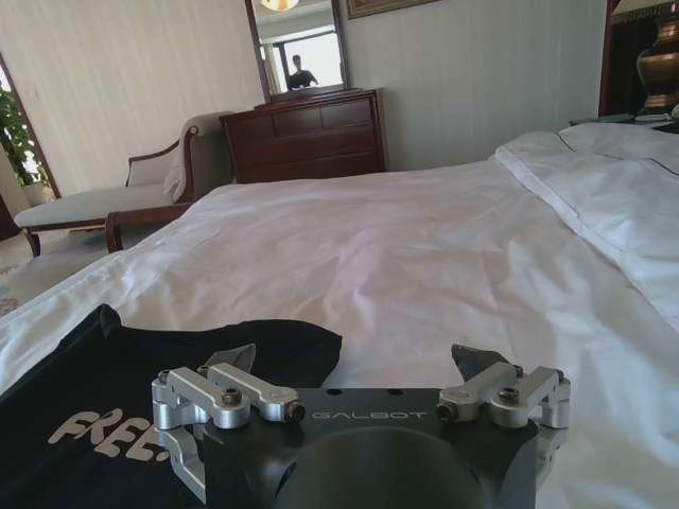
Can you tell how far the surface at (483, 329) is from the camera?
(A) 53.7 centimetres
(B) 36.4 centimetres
(A)
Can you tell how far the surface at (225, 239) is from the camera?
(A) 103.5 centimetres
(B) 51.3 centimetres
(A)
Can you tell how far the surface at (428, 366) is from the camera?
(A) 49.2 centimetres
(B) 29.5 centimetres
(A)
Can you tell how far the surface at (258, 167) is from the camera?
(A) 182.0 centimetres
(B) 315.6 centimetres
(B)
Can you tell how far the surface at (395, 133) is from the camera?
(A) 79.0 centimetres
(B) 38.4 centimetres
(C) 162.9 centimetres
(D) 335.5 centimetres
(D)
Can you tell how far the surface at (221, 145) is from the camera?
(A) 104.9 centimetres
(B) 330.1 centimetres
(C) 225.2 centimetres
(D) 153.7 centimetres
(B)
